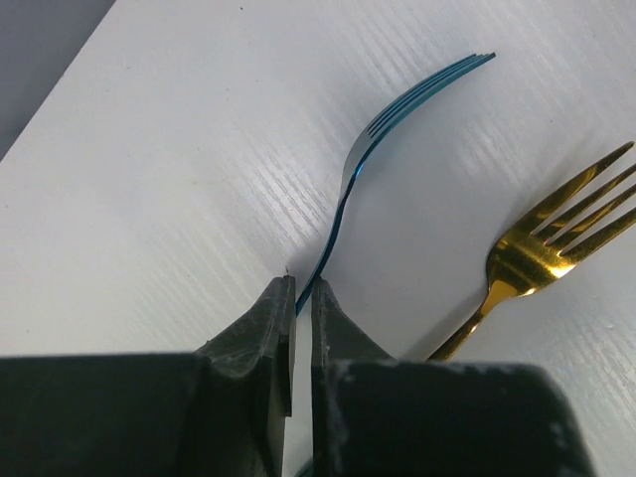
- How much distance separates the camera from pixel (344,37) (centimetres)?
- about 12.4 cm
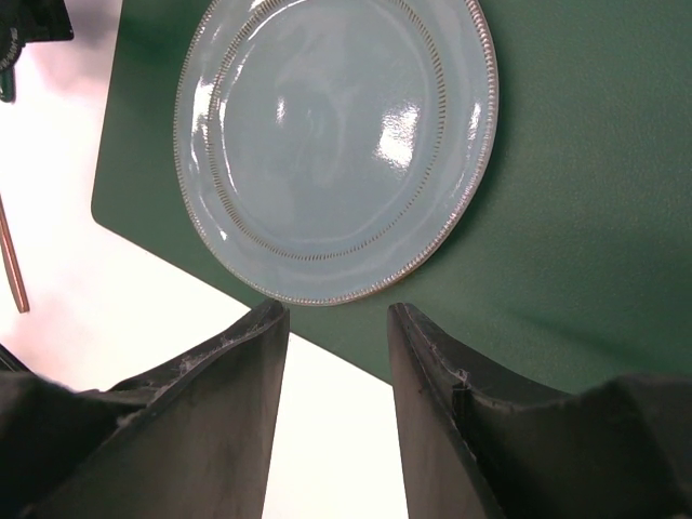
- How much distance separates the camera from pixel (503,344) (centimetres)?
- about 22.6 cm
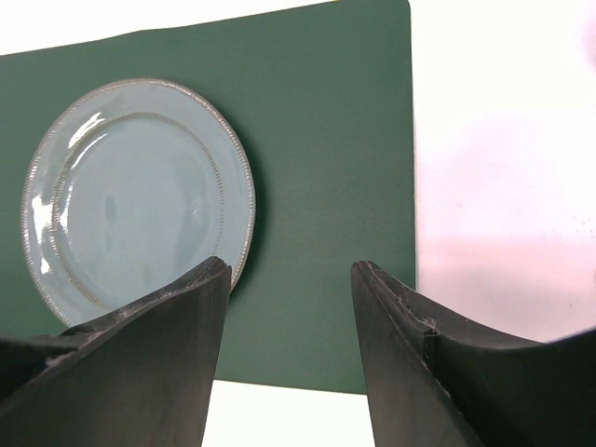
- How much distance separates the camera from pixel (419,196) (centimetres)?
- about 26.4 cm
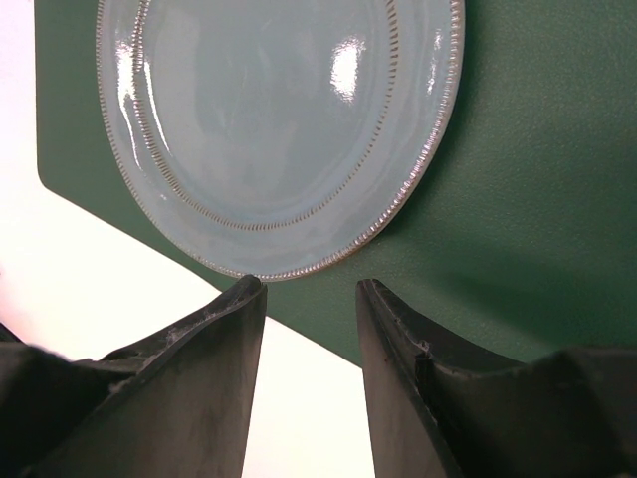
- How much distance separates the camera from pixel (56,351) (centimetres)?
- about 39.8 cm
